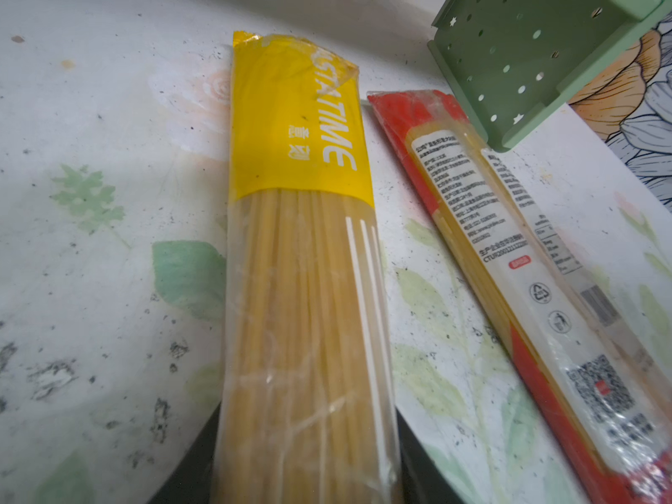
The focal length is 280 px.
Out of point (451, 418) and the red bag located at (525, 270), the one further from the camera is the red bag located at (525, 270).
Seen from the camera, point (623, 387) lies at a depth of 15.7 cm.
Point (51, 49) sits 13.5 cm from the camera.
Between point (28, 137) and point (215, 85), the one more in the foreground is point (28, 137).
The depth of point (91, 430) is 8.4 cm.
